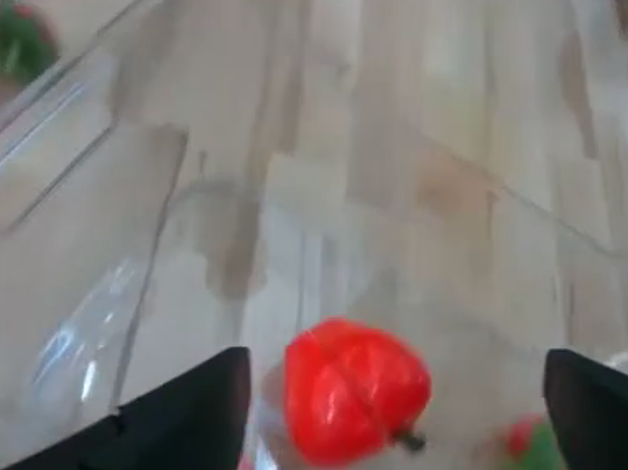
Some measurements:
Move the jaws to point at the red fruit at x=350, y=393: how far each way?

left by 1.1 cm, down by 5.0 cm

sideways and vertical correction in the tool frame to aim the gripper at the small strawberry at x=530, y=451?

right by 7.1 cm, down by 10.1 cm

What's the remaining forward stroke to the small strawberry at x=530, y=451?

10.4 cm

